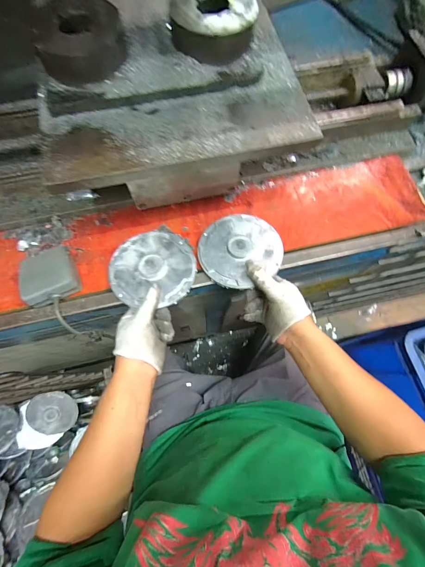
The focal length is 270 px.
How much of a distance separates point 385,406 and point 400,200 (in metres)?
0.38

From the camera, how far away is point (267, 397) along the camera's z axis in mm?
526

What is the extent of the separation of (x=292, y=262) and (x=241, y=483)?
32.1cm

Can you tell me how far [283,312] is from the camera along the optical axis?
386 millimetres

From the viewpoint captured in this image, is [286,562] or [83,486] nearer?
[286,562]

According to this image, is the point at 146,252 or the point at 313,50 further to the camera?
the point at 313,50

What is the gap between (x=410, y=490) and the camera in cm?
27.8

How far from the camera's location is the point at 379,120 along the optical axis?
0.50m

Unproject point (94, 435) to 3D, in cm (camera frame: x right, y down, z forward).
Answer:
(-14.6, 18.7, 33.2)

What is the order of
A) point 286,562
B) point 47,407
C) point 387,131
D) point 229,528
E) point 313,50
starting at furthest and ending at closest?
1. point 47,407
2. point 313,50
3. point 387,131
4. point 229,528
5. point 286,562

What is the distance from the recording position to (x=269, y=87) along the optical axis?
0.37m

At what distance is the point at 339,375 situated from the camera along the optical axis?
361 mm

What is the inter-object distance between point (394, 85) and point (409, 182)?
0.19 meters

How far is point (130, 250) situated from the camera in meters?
0.45

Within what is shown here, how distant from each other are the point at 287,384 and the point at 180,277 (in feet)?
1.00

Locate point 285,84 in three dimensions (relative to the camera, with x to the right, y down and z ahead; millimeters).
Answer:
(102, -278, 374)

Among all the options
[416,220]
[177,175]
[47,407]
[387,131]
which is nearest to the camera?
[177,175]

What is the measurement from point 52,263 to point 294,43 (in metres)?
0.81

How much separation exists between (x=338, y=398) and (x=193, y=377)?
321mm

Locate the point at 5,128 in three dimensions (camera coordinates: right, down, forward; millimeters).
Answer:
(-383, -287, 497)

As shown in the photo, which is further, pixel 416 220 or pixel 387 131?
pixel 387 131

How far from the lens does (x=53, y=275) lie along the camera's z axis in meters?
0.42

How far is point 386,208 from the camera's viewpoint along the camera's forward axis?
498mm
